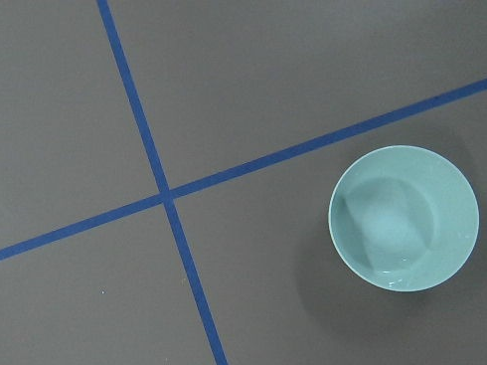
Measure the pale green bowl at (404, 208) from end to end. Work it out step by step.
True size ≈ 12.5 cm
Edges: (404, 145), (404, 290)
Apparent size = 290 - 145 = 145 px
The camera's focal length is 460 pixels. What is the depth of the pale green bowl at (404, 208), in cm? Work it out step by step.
Depth = focal length * true size / apparent size = 460 * 12.5 / 145 = 39.7 cm
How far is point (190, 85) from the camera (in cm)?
45.3
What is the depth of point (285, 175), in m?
0.440
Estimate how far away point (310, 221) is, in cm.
43.6
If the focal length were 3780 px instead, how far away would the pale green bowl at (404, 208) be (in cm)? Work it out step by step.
Depth = focal length * true size / apparent size = 3780 * 12.5 / 145 = 325.9 cm
